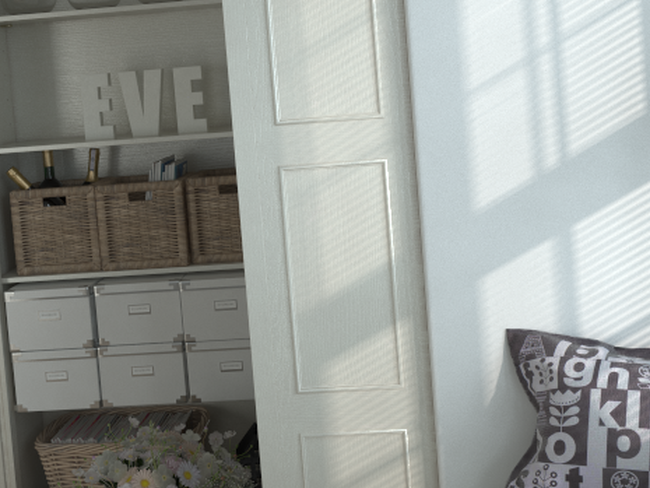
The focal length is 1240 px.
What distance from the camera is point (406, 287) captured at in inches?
109

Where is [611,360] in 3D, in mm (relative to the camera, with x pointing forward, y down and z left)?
(2627, 239, -597)

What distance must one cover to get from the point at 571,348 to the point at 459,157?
0.47 m

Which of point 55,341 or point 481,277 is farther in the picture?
point 55,341

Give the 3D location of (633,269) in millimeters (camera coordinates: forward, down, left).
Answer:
(2694, 52, -664)

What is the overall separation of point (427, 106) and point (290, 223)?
0.40 meters

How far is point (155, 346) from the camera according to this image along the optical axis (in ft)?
12.5

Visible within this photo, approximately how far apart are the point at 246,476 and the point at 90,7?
59.1 inches

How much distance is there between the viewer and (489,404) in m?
2.77

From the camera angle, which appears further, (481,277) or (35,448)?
(35,448)

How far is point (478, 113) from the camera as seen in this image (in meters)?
2.67

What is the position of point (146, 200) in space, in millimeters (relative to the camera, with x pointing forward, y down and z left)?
(3843, -135, 556)

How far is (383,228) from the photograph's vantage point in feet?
9.06

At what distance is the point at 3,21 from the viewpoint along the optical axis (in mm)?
3789

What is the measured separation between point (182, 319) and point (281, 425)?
1041 millimetres

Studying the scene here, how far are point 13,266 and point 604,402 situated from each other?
86.8 inches

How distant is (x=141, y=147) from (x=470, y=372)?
1767 millimetres

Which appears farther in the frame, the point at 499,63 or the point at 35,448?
the point at 35,448

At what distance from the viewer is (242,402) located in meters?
4.25

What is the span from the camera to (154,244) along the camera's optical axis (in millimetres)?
3860

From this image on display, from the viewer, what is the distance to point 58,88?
413 centimetres
